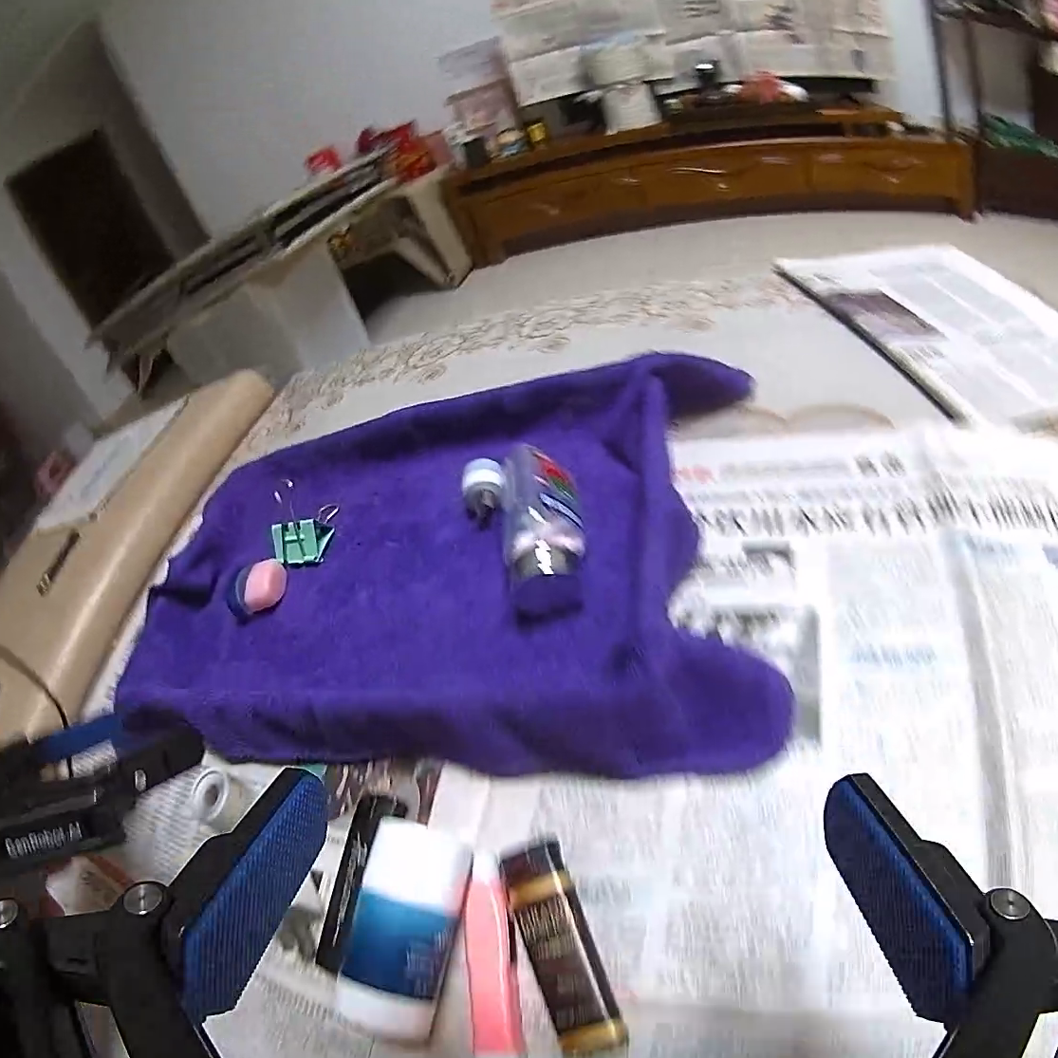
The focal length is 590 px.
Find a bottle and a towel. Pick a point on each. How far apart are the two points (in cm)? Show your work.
Bottle: at (546, 531), depth ≈ 24.6 cm
Towel: at (393, 647), depth ≈ 27.5 cm
Gap in the image plane ≈ 9.2 cm
Depth gap = 27.5 − 24.6 = 2.9 cm
Total distance = √(gap in the image plane² + depth gap²) = √(9.2² + 2.9²) = 9.6 cm
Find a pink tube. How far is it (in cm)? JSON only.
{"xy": [488, 925], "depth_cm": 17.7}
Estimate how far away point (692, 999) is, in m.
0.15
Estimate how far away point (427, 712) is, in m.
0.21
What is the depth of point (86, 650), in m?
0.36
